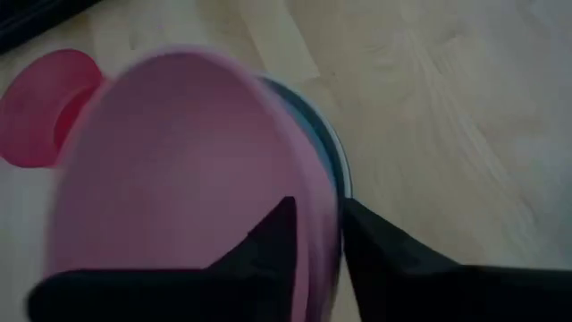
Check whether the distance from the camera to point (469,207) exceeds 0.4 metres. no
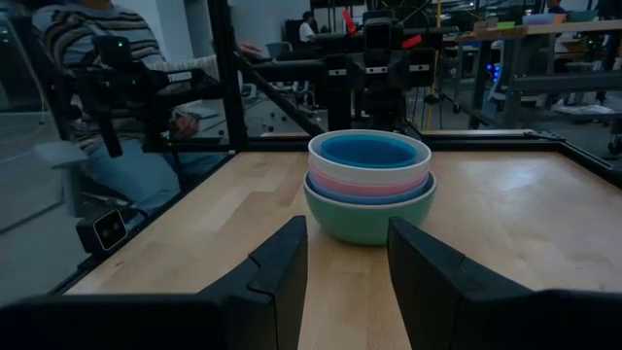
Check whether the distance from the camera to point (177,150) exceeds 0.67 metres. yes
